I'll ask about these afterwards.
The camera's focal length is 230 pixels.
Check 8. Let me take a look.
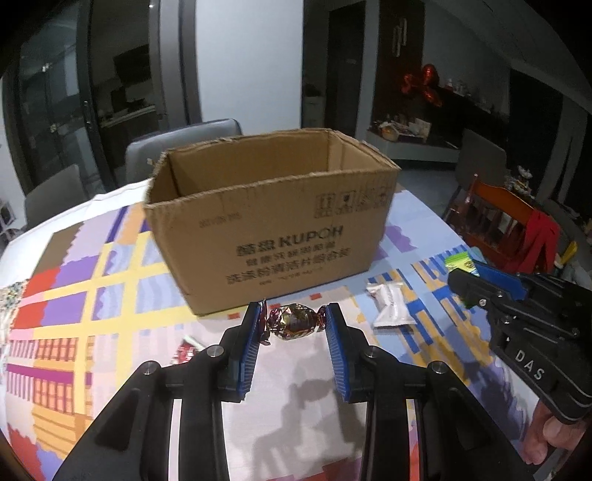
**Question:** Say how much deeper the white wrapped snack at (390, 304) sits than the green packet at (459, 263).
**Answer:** 0.089 metres.

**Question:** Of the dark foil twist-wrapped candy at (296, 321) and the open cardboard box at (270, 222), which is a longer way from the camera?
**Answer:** The open cardboard box.

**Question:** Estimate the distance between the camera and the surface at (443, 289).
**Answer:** 0.275 metres.

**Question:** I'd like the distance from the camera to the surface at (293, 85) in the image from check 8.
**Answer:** 1.082 metres.

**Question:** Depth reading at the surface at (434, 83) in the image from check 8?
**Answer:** 1.725 metres.

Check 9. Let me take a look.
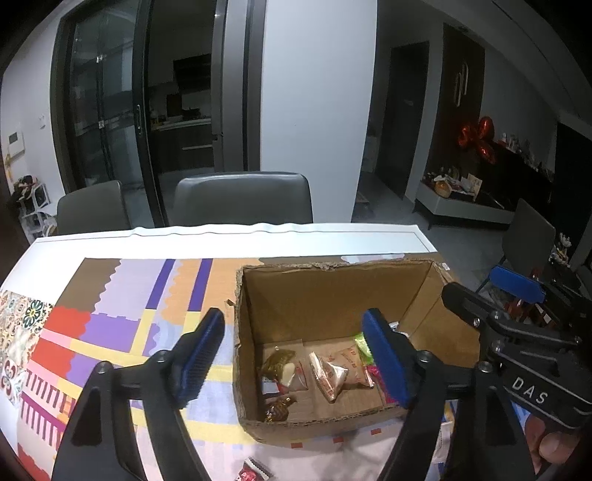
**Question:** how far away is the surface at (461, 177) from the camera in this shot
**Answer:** 1.959 metres.

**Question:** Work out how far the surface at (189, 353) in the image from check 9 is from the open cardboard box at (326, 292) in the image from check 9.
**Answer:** 0.187 metres.

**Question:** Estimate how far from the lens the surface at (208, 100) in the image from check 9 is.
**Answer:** 2.611 metres.

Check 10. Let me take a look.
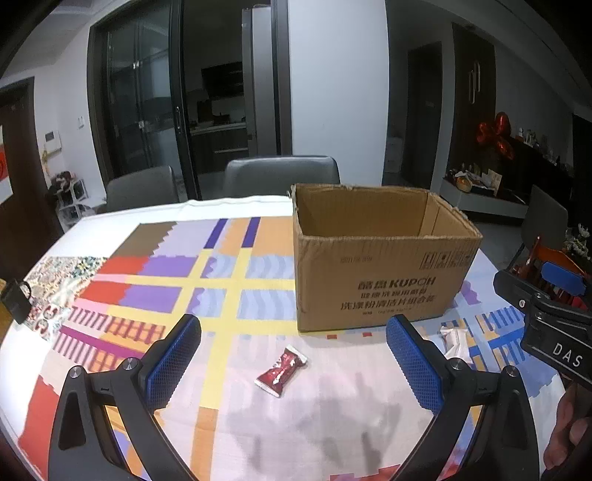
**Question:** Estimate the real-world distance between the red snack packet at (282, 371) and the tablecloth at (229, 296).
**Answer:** 0.162 metres.

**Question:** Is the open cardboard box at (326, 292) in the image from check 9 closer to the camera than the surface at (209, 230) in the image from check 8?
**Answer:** No.

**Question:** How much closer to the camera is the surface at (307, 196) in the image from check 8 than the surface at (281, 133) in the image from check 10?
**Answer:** 1.055 metres.

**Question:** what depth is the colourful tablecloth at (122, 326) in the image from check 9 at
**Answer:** 0.298 metres.

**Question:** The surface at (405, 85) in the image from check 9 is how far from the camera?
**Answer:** 2.103 metres.

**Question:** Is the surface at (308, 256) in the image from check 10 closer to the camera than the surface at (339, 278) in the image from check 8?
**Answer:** Yes.

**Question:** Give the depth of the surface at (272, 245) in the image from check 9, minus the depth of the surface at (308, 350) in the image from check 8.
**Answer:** 0.281 metres.

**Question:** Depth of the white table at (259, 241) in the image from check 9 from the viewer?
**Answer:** 0.514 metres.

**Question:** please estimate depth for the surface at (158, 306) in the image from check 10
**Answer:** 0.334 metres.

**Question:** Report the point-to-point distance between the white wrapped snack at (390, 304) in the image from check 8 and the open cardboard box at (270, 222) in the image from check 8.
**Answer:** 0.157 metres.

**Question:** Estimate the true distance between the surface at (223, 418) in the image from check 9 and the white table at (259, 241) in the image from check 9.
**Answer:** 0.376 metres.

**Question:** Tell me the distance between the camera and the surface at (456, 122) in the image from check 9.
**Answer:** 1.646 metres.

